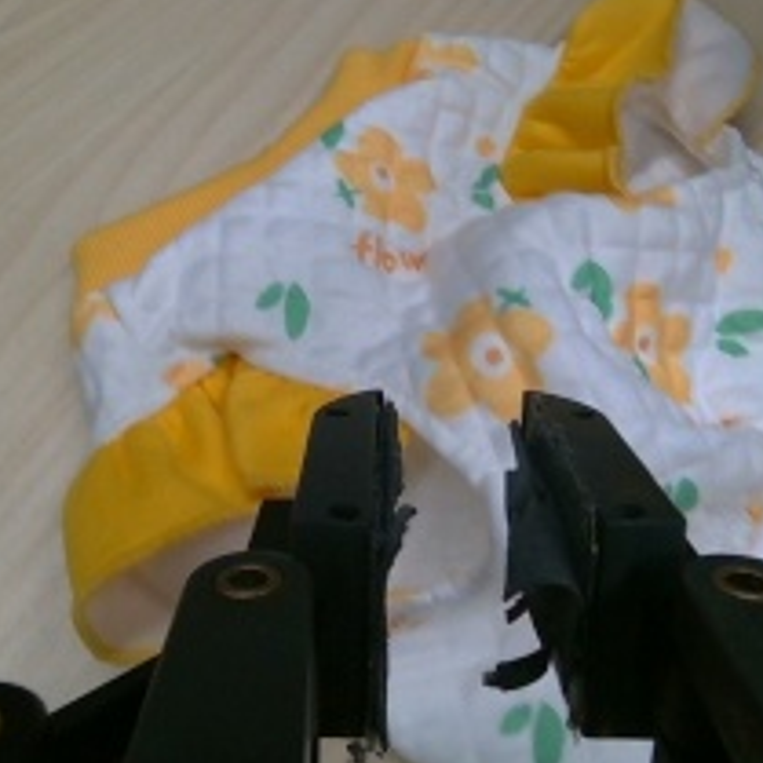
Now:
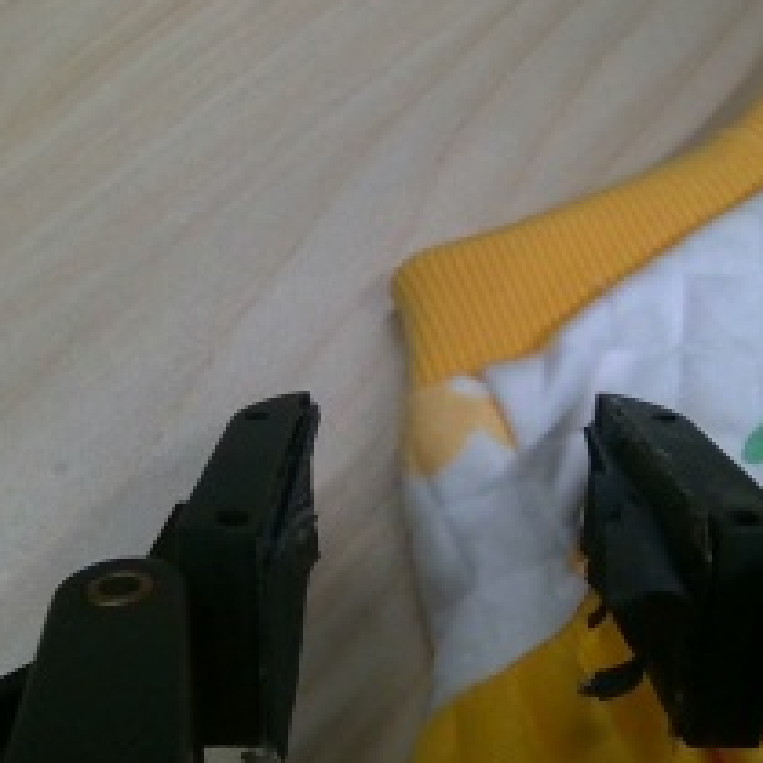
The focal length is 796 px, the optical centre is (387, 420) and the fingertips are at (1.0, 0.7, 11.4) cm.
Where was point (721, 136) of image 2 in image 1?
[265, 147]
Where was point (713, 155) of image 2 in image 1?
[254, 161]
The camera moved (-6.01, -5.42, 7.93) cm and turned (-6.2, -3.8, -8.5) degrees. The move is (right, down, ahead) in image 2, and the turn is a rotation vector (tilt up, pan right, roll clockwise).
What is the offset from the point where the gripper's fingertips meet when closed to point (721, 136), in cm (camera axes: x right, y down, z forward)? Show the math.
In image 1: (265, 147)
Lens distortion: small
With the camera's turn undone = (265, 147) rotated by (6.2, 3.8, 8.5) degrees = (364, 37)
Shift in x = 364 − 721 = -357 px
Pixels from centre = 364 − 387 = -23 px
Depth = (focal length × move right − pixels from centre × move ahead) / shift = (796 × (-6.01) − (-23) × 7.93) / (-357) = (-4783.96 − (-182.39)) / (-357) = -4601.57 / (-357) = 12.9 cm
Right of the camera = (x − centre x) × depth / focal length = (721 − 387) × 12.9 / 796 = 5.4 cm
Down from the camera = (y − centre y) × depth / focal length = (136 − 420) × 12.9 / 796 = -4.6 cm
Offset = (right, down, depth) − fingertips = (5.4, -4.6, 12.9) − (1.0, 0.7, 11.4) = (4.4, -5.3, 1.5) cm
Is that point where the fingertips would close? no
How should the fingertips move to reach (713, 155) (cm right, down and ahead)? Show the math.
In image 1: (254, 161)
Lens distortion: small
With the camera's turn undone = (254, 161) rotated by (6.2, 3.8, 8.5) degrees = (351, 51)
Shift in x = 351 − 713 = -362 px
Pixels from centre = 351 − 387 = -36 px
Depth = (focal length × move right − pixels from centre × move ahead) / shift = (796 × (-6.01) − (-36) × 7.93) / (-362) = (-4783.96 − (-285.48)) / (-362) = -4498.48 / (-362) = 12.4 cm
Right of the camera = (x − centre x) × depth / focal length = (713 − 387) × 12.4 / 796 = 5.1 cm
Down from the camera = (y − centre y) × depth / focal length = (155 − 420) × 12.4 / 796 = -4.1 cm
Offset = (right, down, depth) − fingertips = (5.1, -4.1, 12.4) − (1.0, 0.7, 11.4) = (4.1, -4.8, 1.0) cm
Is that point where the fingertips would close? no
